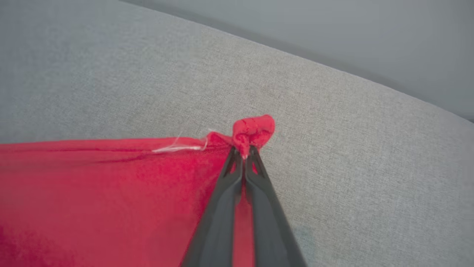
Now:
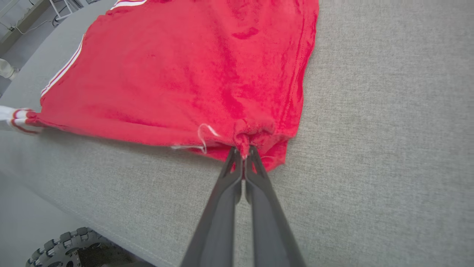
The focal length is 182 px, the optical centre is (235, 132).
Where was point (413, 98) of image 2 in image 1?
out of view
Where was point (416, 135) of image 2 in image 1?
out of view
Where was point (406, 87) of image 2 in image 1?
out of view
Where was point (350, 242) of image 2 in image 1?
out of view
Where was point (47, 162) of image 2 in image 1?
out of view
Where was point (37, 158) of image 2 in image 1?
out of view
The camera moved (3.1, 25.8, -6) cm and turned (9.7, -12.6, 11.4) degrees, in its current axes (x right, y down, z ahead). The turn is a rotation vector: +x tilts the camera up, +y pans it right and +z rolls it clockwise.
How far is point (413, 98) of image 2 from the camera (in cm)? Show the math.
Same point in image 1: out of view, so can't triangulate
Depth by eye ≈ 14.8 cm
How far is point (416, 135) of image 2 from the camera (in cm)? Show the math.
Same point in image 1: out of view, so can't triangulate
Depth by eye ≈ 13.8 cm
